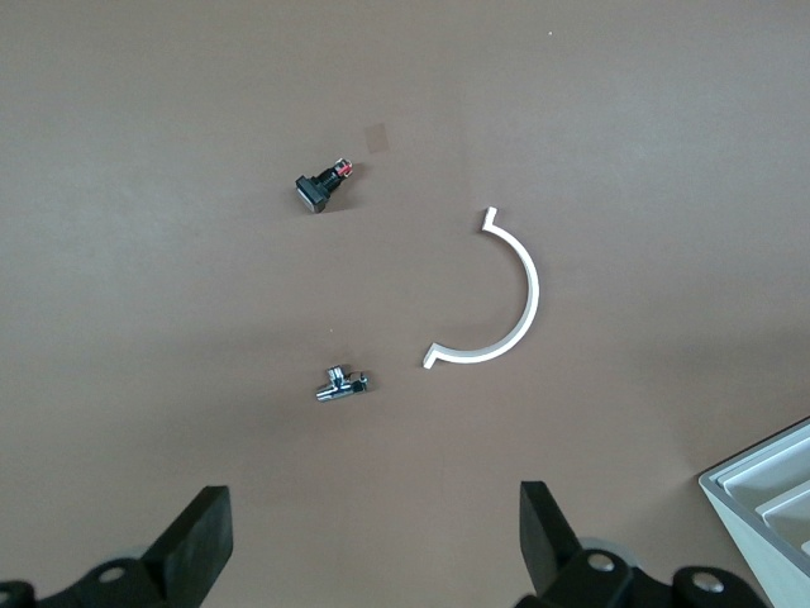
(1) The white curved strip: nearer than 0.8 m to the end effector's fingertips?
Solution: Yes.
